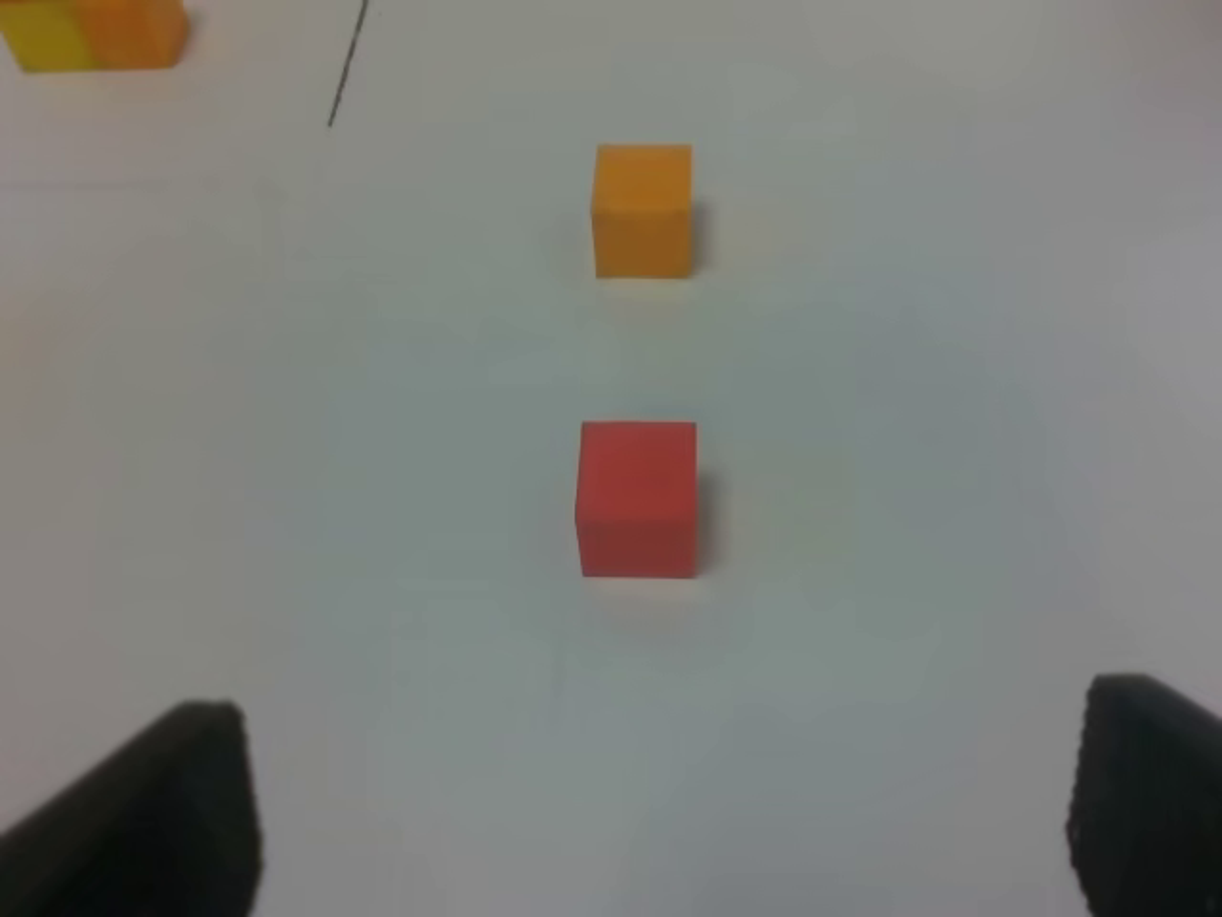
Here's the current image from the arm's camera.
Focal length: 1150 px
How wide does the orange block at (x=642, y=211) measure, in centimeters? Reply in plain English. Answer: Somewhere near 4.1 cm.
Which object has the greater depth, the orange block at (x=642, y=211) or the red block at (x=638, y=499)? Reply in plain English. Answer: The orange block is the more distant one.
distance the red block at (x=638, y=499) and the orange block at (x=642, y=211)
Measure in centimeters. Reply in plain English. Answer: Straight line: 14.5 cm.
